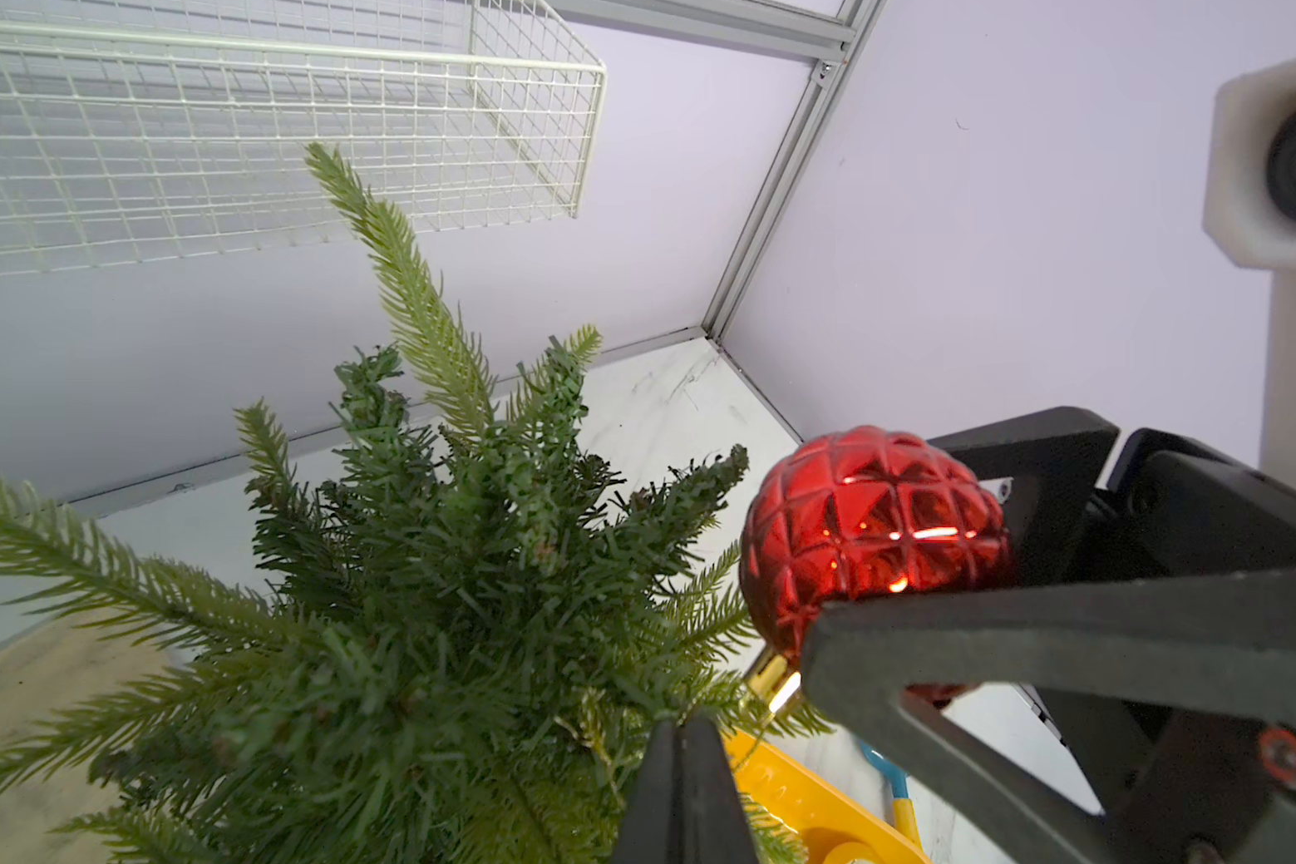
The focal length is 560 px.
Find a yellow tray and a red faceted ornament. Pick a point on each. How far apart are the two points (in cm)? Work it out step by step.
Yellow tray: at (795, 795), depth ≈ 46.7 cm
Red faceted ornament: at (873, 517), depth ≈ 10.7 cm
Gap across the image ≈ 27.3 cm
Depth gap = 46.7 - 10.7 = 36.0 cm
Straight-line distance = sqrt(gap across the image^2 + depth gap^2) = sqrt(27.3^2 + 36.0^2) = 45.2 cm
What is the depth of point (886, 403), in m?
0.738
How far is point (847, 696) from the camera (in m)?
0.100
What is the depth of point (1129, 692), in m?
0.087
